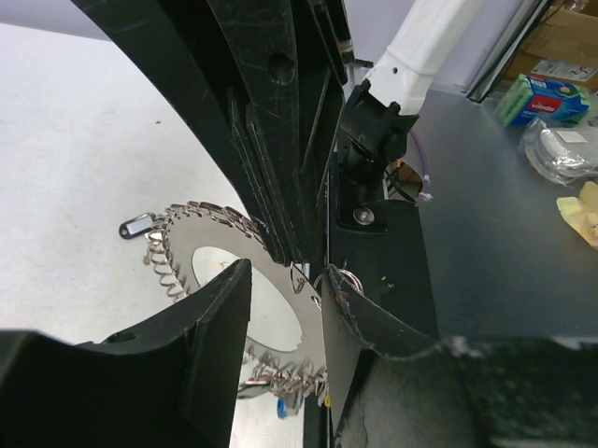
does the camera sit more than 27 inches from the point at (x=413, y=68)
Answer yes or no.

no

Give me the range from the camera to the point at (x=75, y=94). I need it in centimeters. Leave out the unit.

56.6

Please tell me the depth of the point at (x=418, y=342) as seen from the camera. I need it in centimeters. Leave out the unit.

7.3

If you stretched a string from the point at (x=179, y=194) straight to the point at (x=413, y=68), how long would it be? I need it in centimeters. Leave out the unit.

32.5

